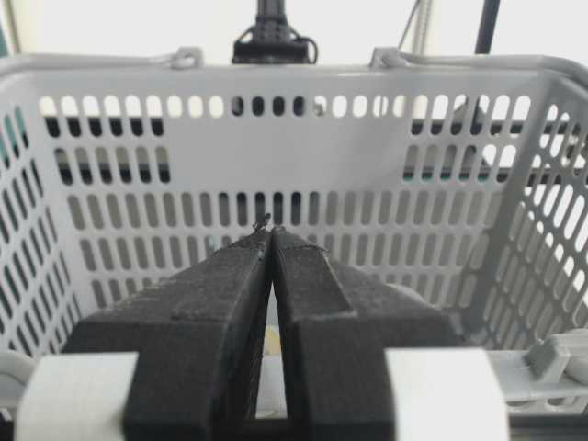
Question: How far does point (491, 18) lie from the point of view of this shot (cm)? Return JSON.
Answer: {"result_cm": 103.4}

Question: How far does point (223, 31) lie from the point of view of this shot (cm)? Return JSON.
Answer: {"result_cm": 102.4}

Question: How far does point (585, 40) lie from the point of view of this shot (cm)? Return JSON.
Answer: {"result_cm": 108.7}

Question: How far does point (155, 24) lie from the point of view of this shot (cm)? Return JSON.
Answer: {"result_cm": 102.1}

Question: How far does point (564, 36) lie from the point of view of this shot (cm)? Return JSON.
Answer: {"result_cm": 108.2}

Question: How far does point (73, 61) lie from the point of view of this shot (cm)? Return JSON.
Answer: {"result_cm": 38.8}

